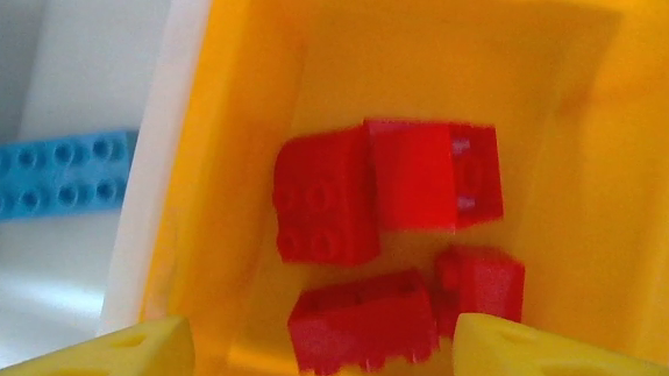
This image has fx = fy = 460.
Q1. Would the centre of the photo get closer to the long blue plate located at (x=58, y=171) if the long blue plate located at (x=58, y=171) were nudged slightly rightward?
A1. yes

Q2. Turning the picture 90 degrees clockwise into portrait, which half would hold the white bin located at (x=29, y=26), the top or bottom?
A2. top

